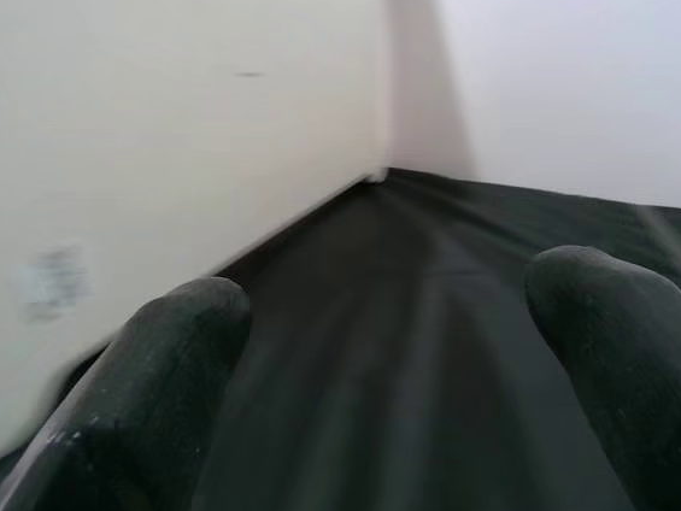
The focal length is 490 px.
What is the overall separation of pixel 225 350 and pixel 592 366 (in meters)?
0.061

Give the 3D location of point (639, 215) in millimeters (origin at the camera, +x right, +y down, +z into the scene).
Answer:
(313, -42, 500)

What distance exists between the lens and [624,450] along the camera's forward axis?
0.229 feet

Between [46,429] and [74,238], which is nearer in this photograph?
[46,429]

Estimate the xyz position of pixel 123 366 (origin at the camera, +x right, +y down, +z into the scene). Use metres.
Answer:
(-0.029, 0.015, 0.067)

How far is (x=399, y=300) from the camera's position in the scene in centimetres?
29.9

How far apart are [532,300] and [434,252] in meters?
0.288

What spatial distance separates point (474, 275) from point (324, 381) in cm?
17.0

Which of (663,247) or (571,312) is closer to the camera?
(571,312)

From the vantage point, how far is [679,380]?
59mm

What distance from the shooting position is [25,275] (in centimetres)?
20.1

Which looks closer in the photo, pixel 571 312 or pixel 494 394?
pixel 571 312

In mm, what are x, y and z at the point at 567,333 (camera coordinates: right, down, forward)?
(39, 14, 84)

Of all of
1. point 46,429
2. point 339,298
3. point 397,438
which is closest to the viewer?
point 46,429

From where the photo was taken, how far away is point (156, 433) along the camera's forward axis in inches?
2.54

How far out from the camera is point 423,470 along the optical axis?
0.579 feet

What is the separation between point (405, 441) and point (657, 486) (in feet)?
0.431

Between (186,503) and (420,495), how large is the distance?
0.116 m

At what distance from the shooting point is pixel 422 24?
0.535m

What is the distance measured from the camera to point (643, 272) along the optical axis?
0.253ft

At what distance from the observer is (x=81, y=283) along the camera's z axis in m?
0.224

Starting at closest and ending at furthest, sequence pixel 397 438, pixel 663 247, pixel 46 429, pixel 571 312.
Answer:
pixel 46 429 → pixel 571 312 → pixel 397 438 → pixel 663 247

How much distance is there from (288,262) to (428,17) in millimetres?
356
